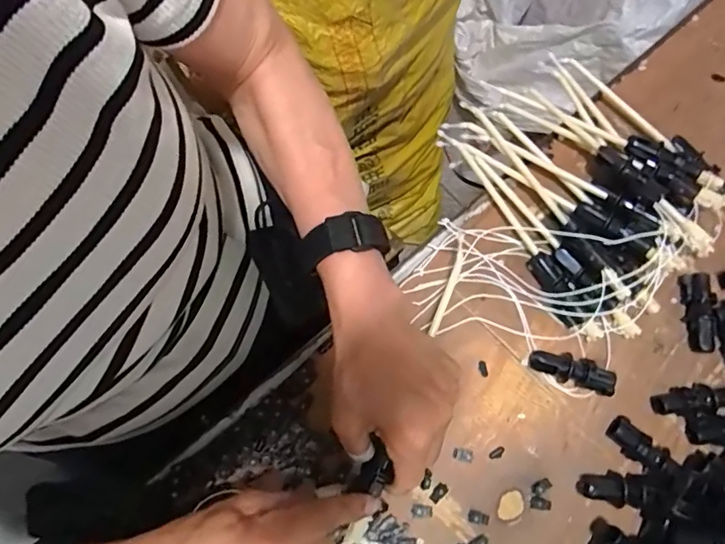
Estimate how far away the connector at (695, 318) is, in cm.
41.6
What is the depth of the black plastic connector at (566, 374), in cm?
40.1
